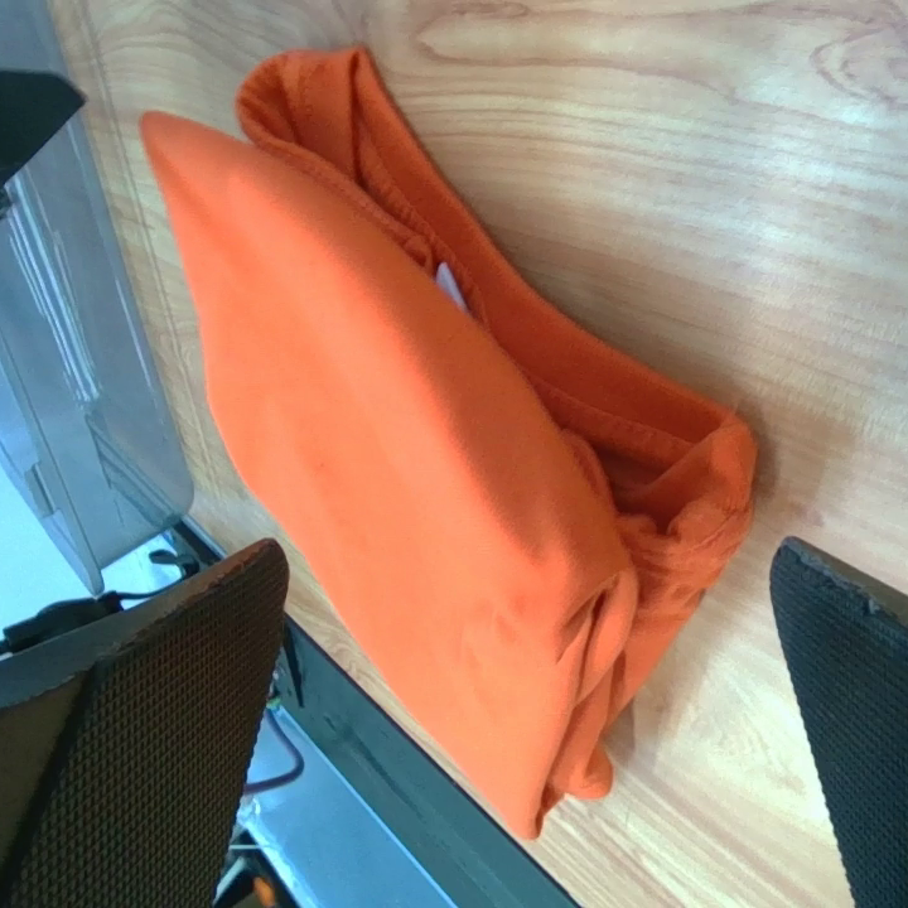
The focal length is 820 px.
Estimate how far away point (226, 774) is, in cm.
11.7
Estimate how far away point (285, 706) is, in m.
0.629
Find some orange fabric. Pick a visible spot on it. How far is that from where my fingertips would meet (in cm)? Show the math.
Where the fingertips would meet: pixel (533, 545), depth ≈ 14.9 cm
Orange fabric: pixel (500, 481), depth ≈ 18.7 cm
Ahead = object depth - fingertip depth = 18.7 - 14.9 = 3.8 cm
Right of the fingertips ≈ -0.8 cm
Down from the fingertips ≈ -1.0 cm
Distance = √(ahead² + right² + down²) = √(3.8² + (-0.8)² + (-1.0)²) = 4.0 cm
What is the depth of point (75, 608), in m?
0.555
